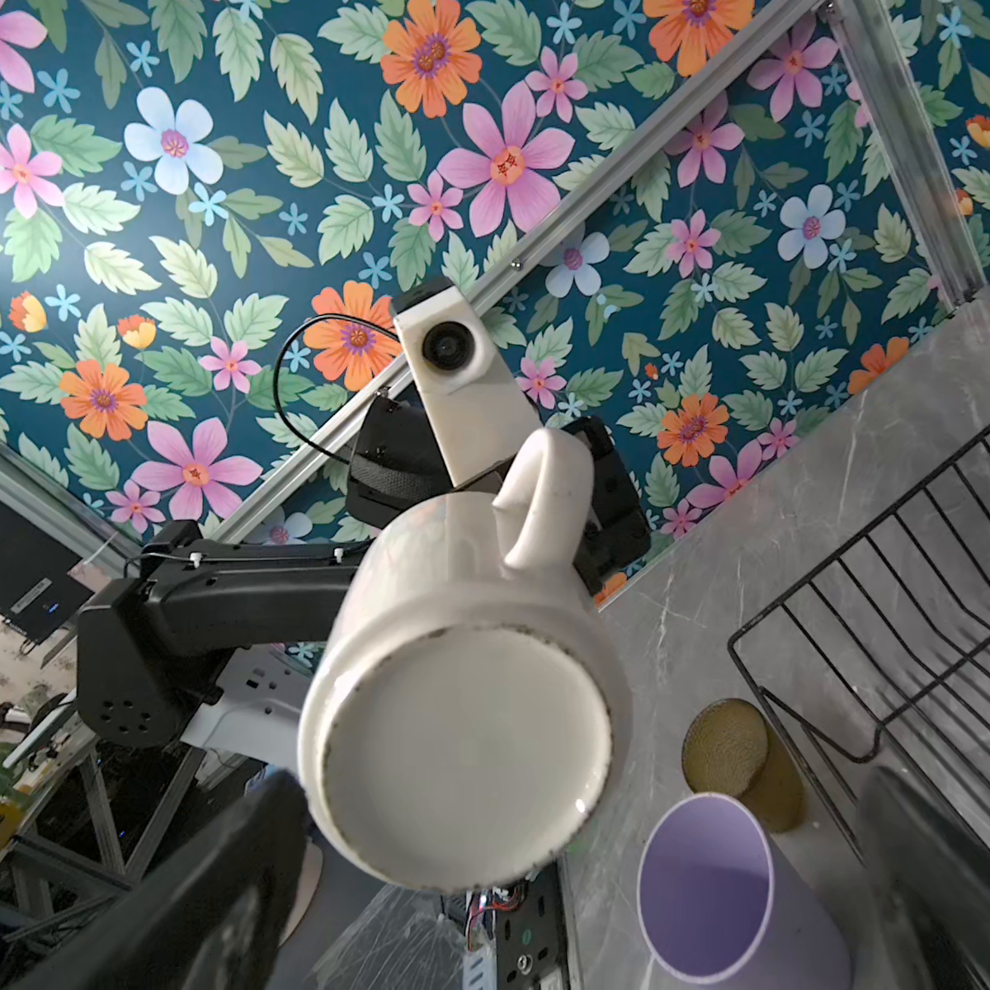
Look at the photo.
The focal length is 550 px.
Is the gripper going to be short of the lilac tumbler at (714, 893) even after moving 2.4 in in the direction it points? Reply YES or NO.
YES

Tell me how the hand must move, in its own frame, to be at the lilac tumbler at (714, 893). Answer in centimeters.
9.4 to the right / 29.0 down / 14.6 forward

